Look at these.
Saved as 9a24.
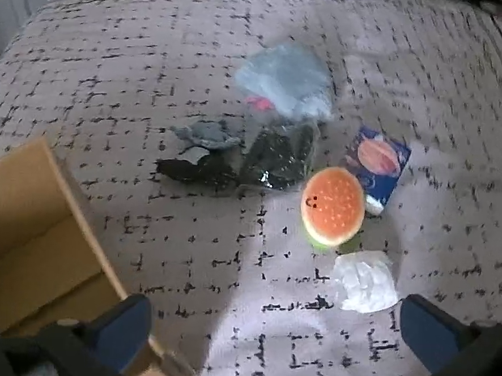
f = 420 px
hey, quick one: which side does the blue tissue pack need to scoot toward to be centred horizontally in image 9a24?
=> left
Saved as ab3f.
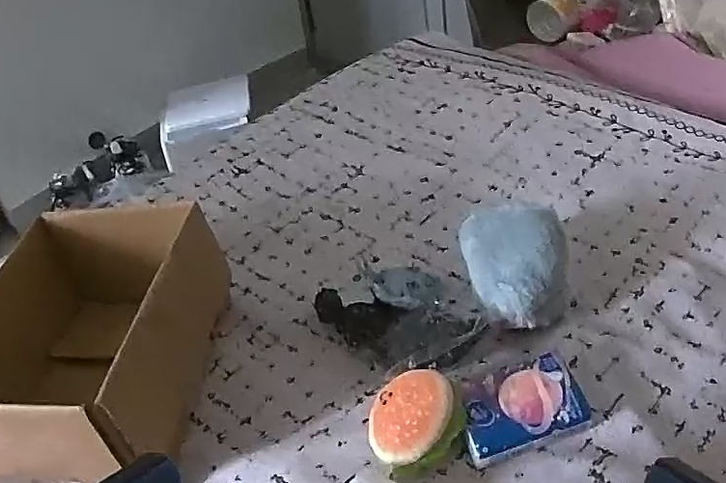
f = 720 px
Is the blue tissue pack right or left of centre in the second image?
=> right
